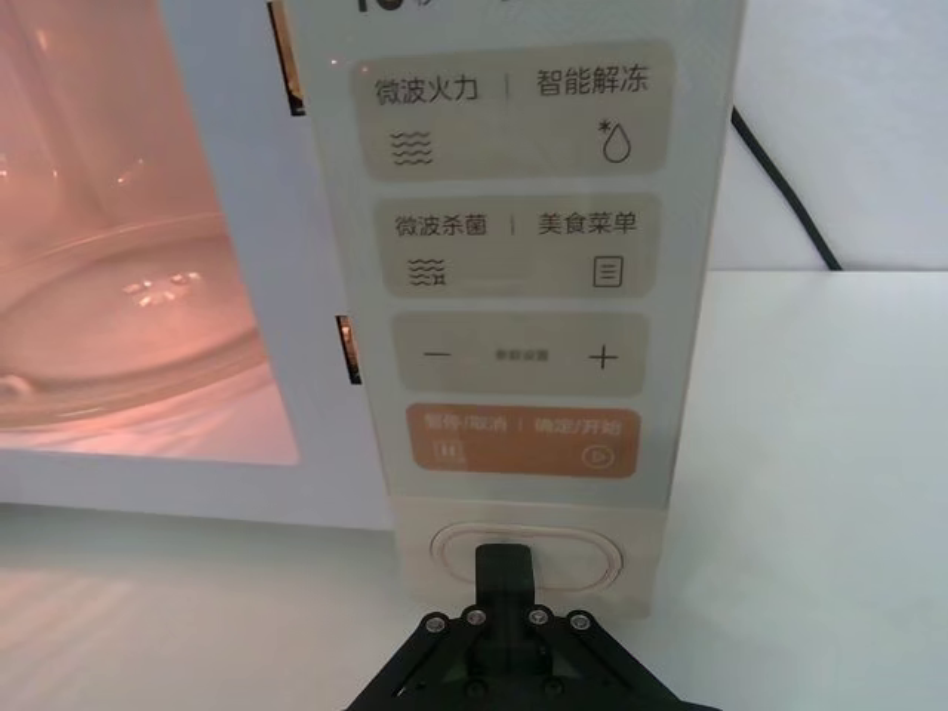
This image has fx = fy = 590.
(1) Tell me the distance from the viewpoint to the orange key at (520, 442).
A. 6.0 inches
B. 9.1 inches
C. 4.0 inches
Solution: A
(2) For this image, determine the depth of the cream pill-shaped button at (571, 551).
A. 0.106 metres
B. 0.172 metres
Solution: B
